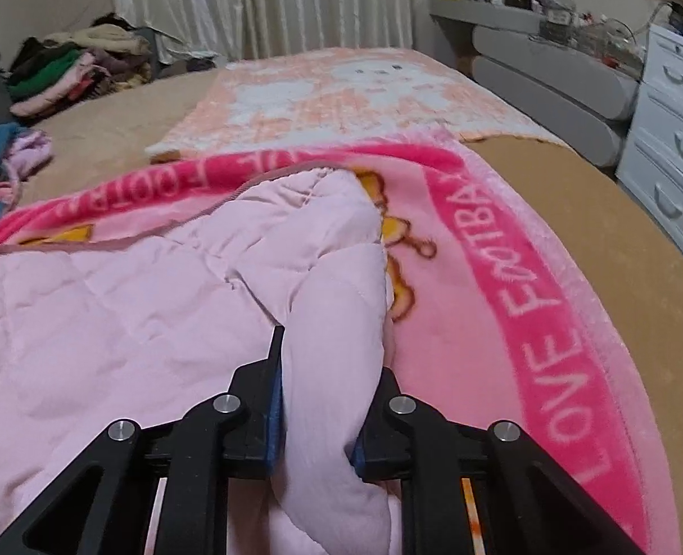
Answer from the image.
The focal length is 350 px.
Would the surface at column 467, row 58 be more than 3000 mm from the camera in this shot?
nope
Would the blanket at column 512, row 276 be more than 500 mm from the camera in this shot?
nope
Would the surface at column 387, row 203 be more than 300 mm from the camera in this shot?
yep
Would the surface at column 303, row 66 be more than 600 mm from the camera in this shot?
yep
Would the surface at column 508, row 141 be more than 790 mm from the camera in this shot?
nope
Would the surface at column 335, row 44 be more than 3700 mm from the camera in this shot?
nope
